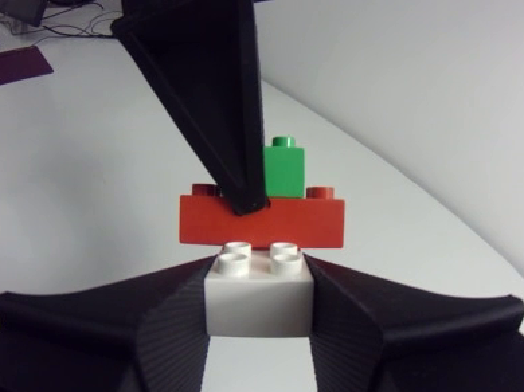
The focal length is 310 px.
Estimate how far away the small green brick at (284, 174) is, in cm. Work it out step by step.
Physical size: about 2.2 cm
Edge pixels: (284, 137), (284, 196)
Size in the image = 196 - 137 = 59 px
Distance = focal length * physical size / size in the image = 310 * 2.2 / 59 = 11.6 cm
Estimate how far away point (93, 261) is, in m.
0.265
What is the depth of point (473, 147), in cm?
54.0
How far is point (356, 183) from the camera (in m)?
0.548
